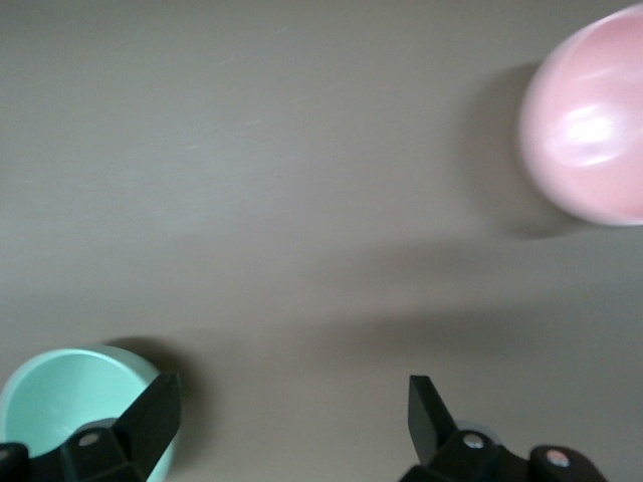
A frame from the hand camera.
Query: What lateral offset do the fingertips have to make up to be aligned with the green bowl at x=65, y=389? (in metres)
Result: 0.205m to the left.
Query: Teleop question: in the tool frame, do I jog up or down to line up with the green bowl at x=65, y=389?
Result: Down.
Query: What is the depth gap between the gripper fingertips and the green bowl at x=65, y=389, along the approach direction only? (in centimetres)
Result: 15.4cm forward.
